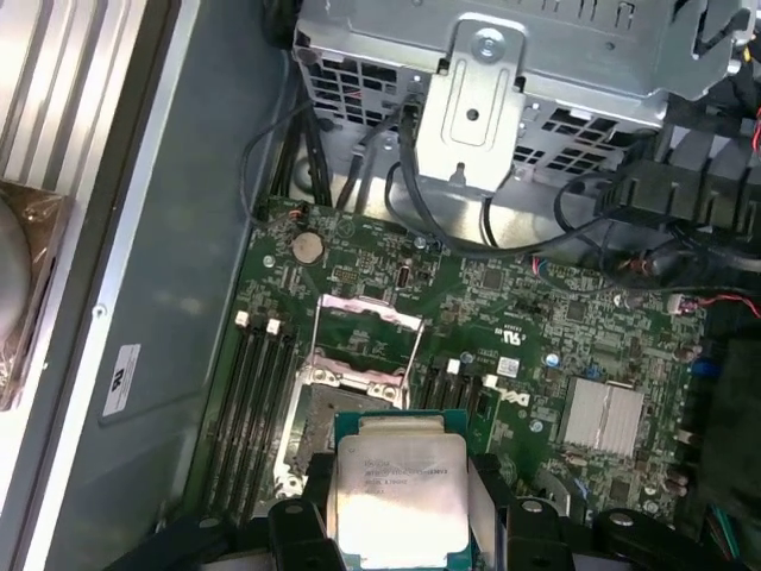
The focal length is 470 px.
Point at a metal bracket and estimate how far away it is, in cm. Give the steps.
Location: (482, 107)
Opposite edges: (428, 91), (521, 111)
Size in the image = √((521 - 428)² + (111 - 91)²) = 95 px
Actual size ≈ 4.7 cm
Distance from the camera = focal length × actual size / size in the image = 470 × 4.7 / 95 = 23.3 cm
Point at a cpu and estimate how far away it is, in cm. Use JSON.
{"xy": [398, 493], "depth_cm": 15.3}
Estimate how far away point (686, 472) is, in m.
0.296
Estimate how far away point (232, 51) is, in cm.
22.3
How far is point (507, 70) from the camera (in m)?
0.235
